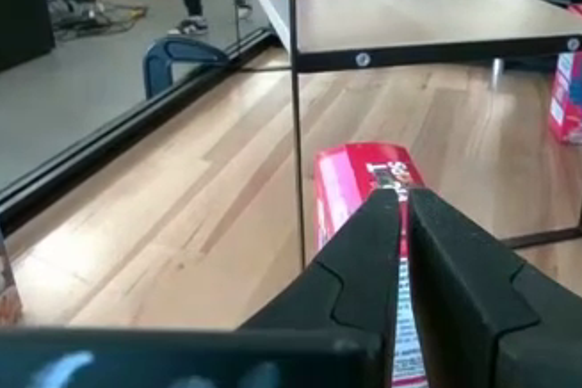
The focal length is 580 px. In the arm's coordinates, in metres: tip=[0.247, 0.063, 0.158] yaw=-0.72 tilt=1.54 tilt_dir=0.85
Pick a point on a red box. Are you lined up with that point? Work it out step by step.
Red box: at (371, 173)
Going straight down, the gripper lands: below the picture
Gap right in the picture ≈ -0.006 m
Gap up in the picture ≈ 0.109 m
Picture right, in the arm's axes = (cos(yaw), sin(yaw)) = (cos(-0.72), sin(-0.72)) = (0.752, -0.659)
Picture up, in the arm's axes = (-sin(yaw), cos(yaw)) = (0.659, 0.752)
Move = gap right * picture right + gap up * picture up = -0.006 * (0.752, -0.659) + 0.109 * (0.659, 0.752) = (0.067, 0.086) m
Goal = tip + move = (0.247, 0.063) + (0.067, 0.086) = (0.314, 0.149) m
Distance to move = sqrt(0.067^2 + 0.086^2) = 0.109 m
Lined up (within 0.02 m)? 0.109 >= 0.02, so no
